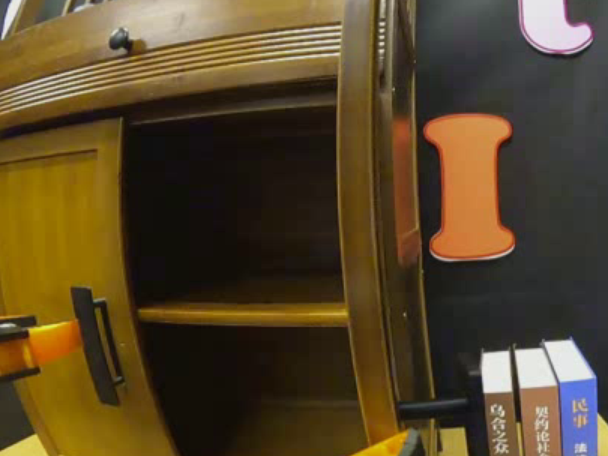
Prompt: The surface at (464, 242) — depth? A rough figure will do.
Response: The depth is 90 cm.

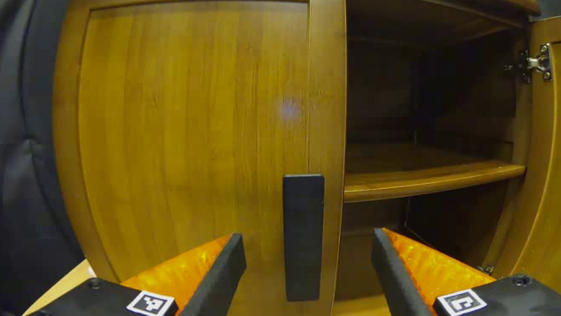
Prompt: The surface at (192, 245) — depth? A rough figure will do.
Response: The depth is 25 cm.

